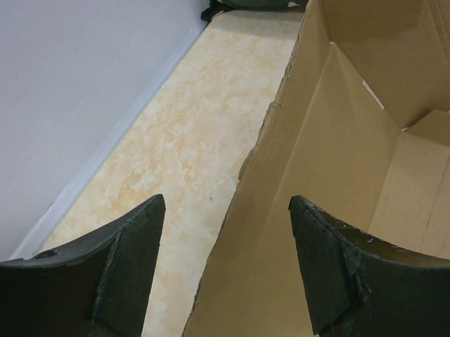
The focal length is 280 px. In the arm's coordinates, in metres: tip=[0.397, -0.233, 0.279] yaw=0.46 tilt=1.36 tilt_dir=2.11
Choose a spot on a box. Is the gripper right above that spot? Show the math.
Box: at (354, 140)
Spot straight below the gripper: (251, 224)
Gap right in the picture ≈ 0.085 m
Gap up in the picture ≈ 0.093 m
Picture right, in the arm's axes = (cos(yaw), sin(yaw)) = (cos(0.46), sin(0.46)) = (0.896, 0.444)
Picture up, in the arm's axes = (-sin(yaw), cos(yaw)) = (-0.444, 0.896)
Move = gap right * picture right + gap up * picture up = 0.085 * (0.896, 0.444) + 0.093 * (-0.444, 0.896) = (0.035, 0.121) m
Goal = tip + move = (0.397, -0.233) + (0.035, 0.121) = (0.432, -0.112) m
Distance to move = sqrt(0.035^2 + 0.121^2) = 0.126 m
Lined up (within 0.02 m)? 0.126 >= 0.02, so no
